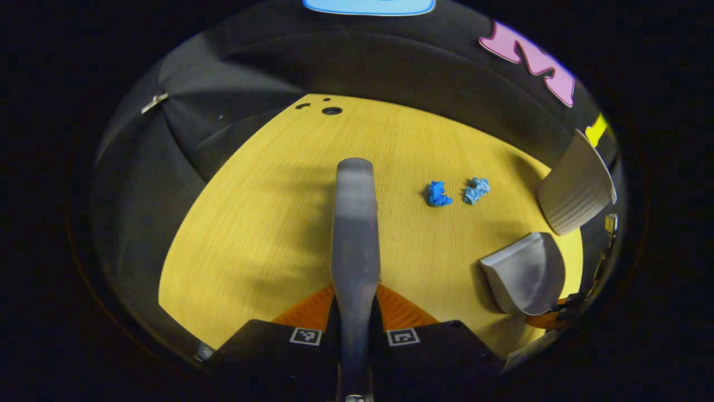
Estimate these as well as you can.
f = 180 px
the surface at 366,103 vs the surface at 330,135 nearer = surface at 330,135
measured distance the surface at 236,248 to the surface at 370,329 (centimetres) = 19.7
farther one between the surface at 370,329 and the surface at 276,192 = surface at 276,192
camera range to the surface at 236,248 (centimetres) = 18.9
